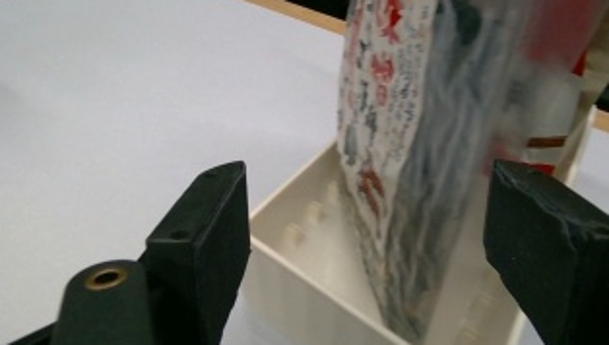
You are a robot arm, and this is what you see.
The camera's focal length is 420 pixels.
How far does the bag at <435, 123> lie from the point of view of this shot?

15.5 centimetres.

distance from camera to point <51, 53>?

47.4 centimetres.

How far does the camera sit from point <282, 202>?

26.2 centimetres.

